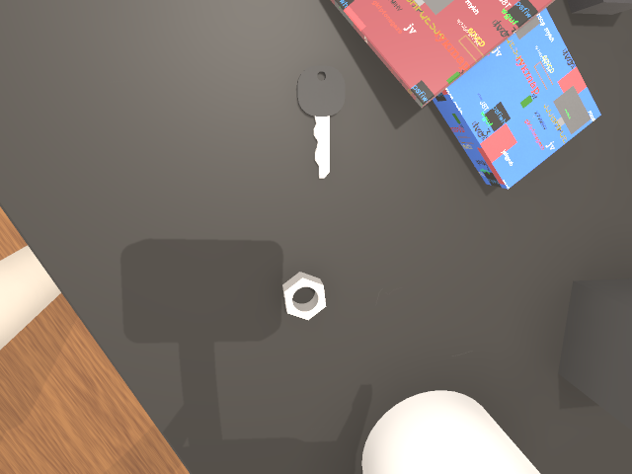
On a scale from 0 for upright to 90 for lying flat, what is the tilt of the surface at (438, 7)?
69 degrees

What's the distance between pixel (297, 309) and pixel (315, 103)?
97 mm

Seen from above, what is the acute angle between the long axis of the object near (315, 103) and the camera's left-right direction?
89 degrees

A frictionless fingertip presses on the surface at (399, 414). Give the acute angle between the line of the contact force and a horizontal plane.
0 degrees

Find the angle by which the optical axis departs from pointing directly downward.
17 degrees

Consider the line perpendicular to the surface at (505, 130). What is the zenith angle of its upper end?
0 degrees

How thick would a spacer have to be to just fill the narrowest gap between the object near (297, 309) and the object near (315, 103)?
47 mm

